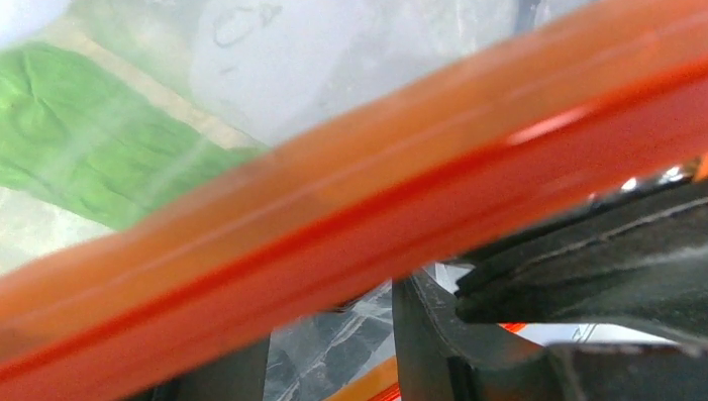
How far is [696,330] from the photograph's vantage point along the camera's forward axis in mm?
66

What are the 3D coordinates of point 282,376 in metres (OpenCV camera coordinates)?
(-0.061, 0.151, 0.371)

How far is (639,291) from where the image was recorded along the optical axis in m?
0.050

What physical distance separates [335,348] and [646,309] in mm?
369

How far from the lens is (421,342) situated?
0.098 metres

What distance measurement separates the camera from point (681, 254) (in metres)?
0.043

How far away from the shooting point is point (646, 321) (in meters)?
0.063

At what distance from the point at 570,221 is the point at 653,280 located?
11 mm

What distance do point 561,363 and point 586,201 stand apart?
1.8 cm

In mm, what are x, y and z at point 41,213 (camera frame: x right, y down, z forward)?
(-179, 8, 247)

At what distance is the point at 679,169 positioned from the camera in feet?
0.149

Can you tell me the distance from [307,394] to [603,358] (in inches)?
15.52

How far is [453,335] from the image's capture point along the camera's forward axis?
3.05 inches

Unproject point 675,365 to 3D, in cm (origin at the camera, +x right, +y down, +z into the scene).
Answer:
(2.4, 1.3, 3.3)

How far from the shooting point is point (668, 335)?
0.216 feet

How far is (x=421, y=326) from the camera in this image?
0.097m

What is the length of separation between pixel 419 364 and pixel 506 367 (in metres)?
0.058
